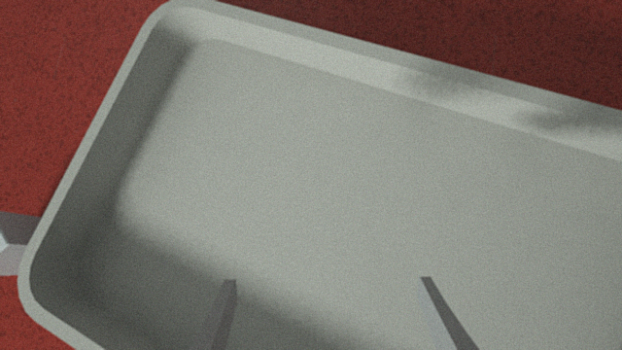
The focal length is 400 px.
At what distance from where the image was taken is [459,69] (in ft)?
0.582

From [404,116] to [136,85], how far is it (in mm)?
150

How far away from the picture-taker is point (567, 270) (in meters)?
0.178

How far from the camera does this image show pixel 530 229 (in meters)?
0.185

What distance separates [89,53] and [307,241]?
0.666 ft

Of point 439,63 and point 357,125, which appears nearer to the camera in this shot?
point 439,63

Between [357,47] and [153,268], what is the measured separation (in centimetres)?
16.2

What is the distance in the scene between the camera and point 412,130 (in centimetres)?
20.8

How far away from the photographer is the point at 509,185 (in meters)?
0.191

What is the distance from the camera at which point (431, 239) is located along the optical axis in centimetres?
19.4

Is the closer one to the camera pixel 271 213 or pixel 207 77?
pixel 271 213

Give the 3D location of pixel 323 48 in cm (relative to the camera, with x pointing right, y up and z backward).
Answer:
(0.6, 6.3, -20.1)

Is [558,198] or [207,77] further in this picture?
[207,77]

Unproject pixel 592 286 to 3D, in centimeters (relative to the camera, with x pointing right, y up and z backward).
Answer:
(12.2, -4.8, -17.4)

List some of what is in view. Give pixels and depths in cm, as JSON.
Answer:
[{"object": "tray", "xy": [327, 198], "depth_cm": 21.1}, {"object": "block", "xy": [15, 239], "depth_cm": 21.6}]

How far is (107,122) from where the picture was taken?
220mm

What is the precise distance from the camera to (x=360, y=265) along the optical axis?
0.653ft

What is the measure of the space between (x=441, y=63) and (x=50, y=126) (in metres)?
0.251
